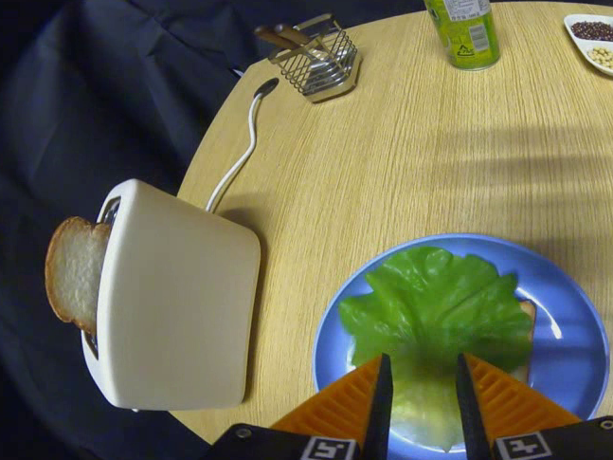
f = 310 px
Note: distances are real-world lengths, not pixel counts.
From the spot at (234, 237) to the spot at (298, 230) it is 6.9 centimeters.
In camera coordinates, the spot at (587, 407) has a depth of 10.0 centimeters.
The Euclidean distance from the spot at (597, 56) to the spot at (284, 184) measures 39.4 centimeters.
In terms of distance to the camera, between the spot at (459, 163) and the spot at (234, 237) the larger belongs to the spot at (234, 237).
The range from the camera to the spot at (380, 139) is 30.7 centimeters.
